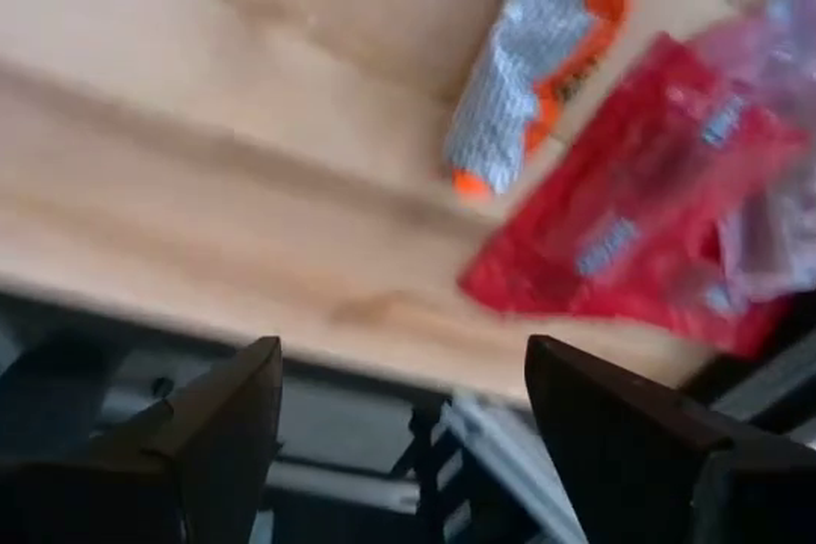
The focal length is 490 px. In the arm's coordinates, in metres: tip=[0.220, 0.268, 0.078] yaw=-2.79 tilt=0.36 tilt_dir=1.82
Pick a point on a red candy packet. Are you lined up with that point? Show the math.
Red candy packet: pixel (602, 251)
Going straight down, the gripper lands at: (405, 172)
Gap right in the picture ≈ 0.073 m
Gap up in the picture ≈ -0.026 m
Picture right, in the arm's axes = (cos(yaw), sin(yaw)) = (cos(-2.79), sin(-2.79)) = (-0.939, -0.344)
Picture up, in the arm's axes = (-sin(yaw), cos(yaw)) = (0.344, -0.939)
Move = gap right × picture right + gap up × picture up = 0.073 × (-0.939, -0.344) + (-0.026) × (0.344, -0.939) = (-0.077, -0.001) m
Target = tip + move = (0.220, 0.268) + (-0.077, -0.001) = (0.143, 0.267) m
Distance to move = √((-0.077)² + (-0.001)²) = 0.077 m
Lined up (within 0.02 m)? 0.077 ≥ 0.02, so no
